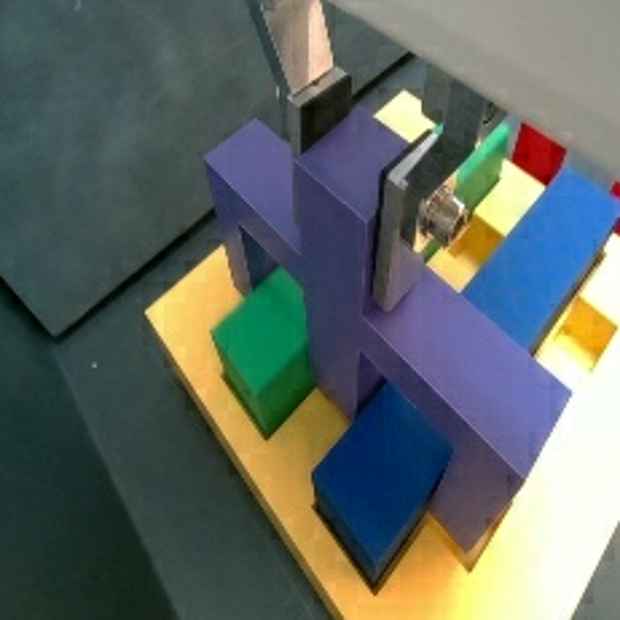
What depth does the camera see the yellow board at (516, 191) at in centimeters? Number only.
27.2

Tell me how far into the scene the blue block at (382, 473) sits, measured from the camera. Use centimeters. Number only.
16.7

